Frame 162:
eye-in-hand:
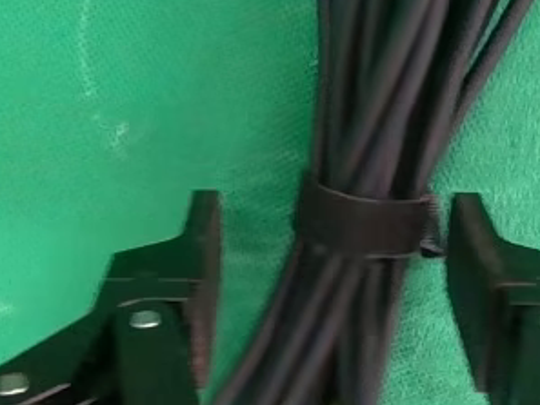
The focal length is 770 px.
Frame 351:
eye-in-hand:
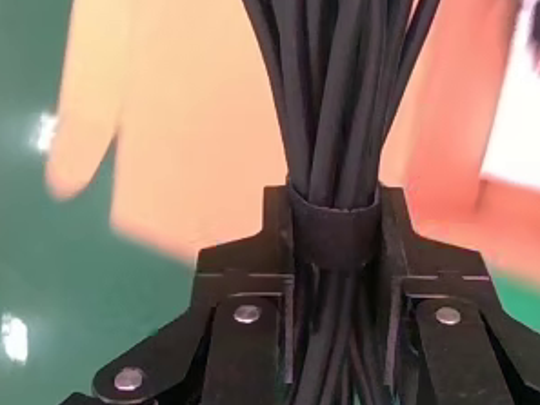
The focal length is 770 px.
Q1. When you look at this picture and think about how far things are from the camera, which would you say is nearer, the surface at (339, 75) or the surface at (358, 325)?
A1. surface at (339, 75)

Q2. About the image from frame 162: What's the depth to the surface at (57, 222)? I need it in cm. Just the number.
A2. 16.0

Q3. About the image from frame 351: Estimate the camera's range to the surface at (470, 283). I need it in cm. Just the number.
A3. 12.9

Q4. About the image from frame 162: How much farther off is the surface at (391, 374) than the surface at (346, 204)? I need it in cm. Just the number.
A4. 3.2

